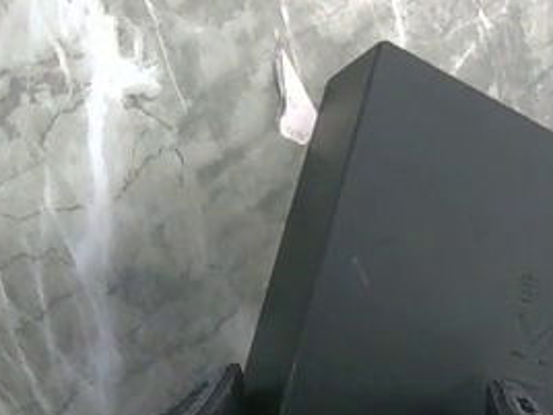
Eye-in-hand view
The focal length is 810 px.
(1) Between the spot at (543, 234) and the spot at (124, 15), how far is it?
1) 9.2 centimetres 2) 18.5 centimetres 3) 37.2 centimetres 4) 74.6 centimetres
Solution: 1)
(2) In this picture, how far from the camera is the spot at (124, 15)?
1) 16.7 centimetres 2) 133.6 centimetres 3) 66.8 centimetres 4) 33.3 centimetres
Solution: 1)
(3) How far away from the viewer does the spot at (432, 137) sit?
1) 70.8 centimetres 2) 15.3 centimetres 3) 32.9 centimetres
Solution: 2)
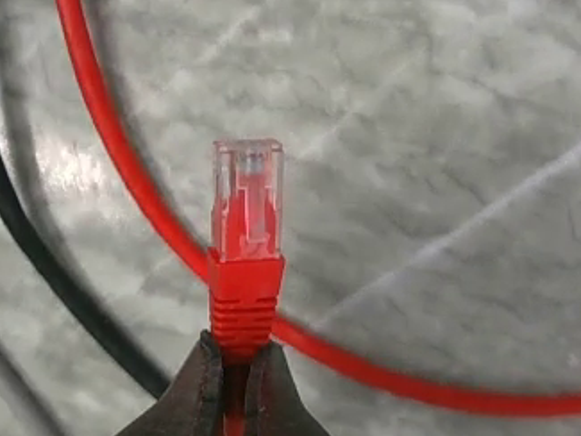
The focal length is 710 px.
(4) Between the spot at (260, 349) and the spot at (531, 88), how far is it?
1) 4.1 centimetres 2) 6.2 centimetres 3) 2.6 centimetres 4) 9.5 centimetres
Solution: 4)
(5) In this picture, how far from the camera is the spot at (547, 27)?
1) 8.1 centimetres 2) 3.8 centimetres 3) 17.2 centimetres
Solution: 3)
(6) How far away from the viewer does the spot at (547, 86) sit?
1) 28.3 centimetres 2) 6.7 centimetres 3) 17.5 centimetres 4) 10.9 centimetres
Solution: 3)
